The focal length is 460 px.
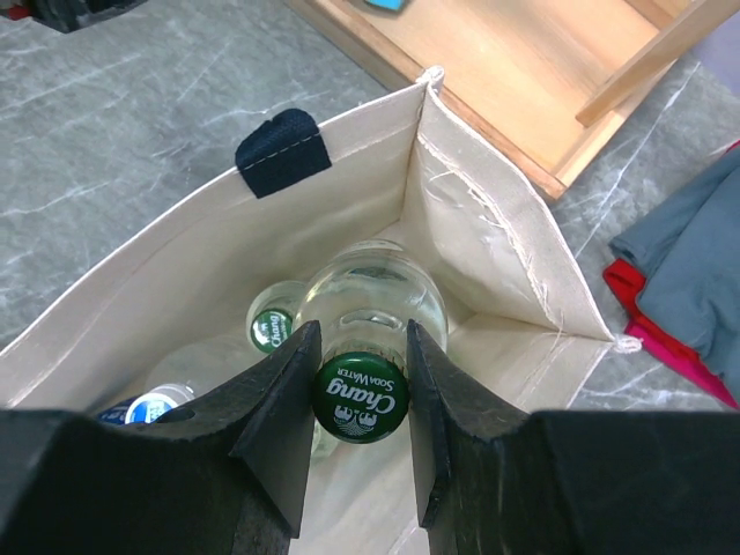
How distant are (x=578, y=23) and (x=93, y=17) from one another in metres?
0.444

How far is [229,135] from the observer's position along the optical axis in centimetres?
44.4

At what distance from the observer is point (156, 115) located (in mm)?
444

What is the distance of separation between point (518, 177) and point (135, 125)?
40.5 centimetres

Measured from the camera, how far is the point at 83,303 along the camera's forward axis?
19.4 centimetres

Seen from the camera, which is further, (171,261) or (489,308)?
(489,308)

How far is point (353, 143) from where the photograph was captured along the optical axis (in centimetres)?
20.7

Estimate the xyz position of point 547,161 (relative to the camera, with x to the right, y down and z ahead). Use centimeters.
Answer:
(16.4, -11.1, 44.1)

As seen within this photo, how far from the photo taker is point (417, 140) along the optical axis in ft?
0.719

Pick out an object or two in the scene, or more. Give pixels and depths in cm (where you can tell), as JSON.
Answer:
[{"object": "beverage", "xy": [372, 289]}, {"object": "canvas bag", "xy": [486, 242], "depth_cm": 22.9}, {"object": "blue cap", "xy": [147, 407], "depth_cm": 22.7}]

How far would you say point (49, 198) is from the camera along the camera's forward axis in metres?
0.440

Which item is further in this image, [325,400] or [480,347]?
[480,347]

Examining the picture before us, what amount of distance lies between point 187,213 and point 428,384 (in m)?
0.149

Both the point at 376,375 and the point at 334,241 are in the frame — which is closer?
the point at 376,375

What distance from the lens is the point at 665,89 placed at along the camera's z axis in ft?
1.480

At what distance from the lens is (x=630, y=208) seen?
1.465 ft

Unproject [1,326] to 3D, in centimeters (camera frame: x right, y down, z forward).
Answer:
(-36.5, 5.0, 43.5)

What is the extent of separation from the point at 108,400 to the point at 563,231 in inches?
16.03
